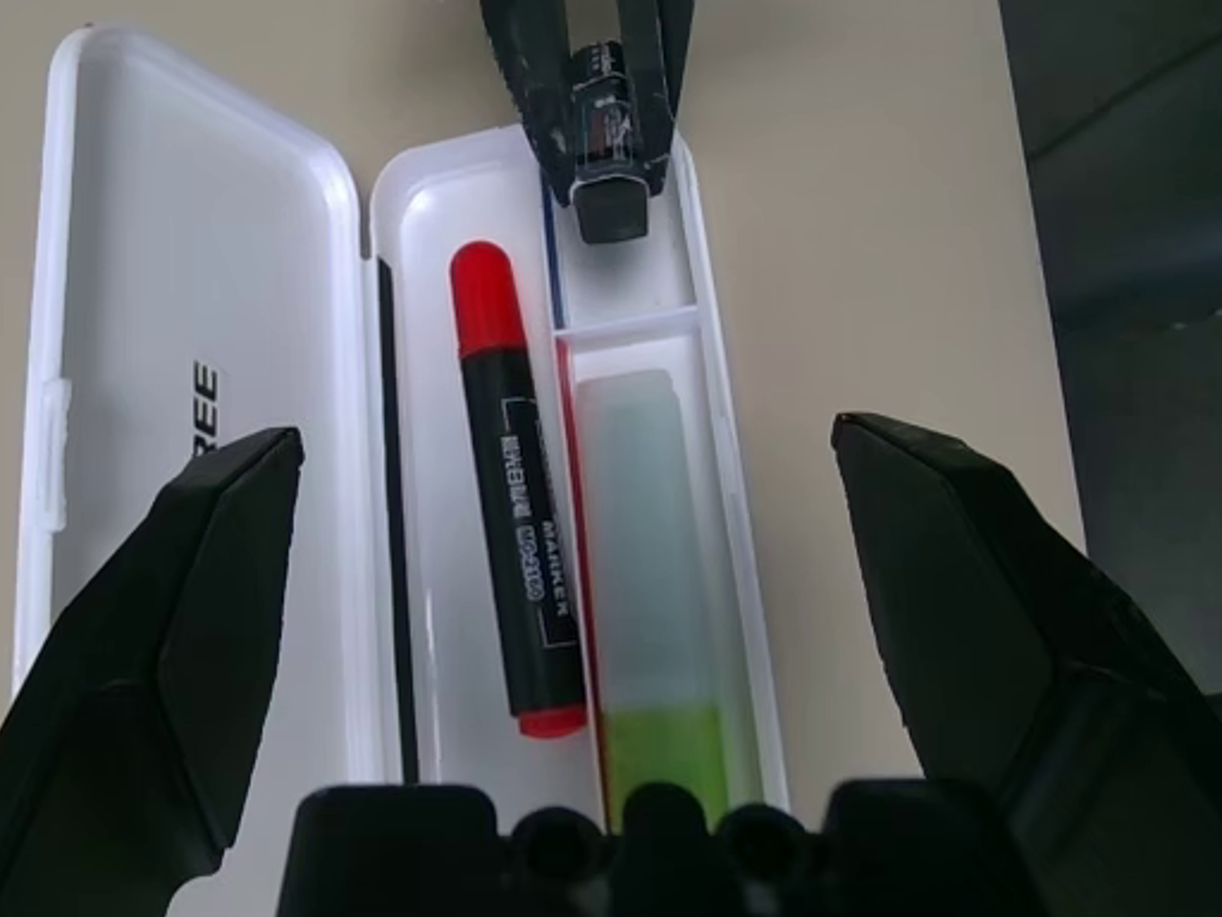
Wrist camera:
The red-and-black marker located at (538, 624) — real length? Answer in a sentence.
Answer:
Physically, the red-and-black marker located at (538, 624) is about 4.9 inches in length.
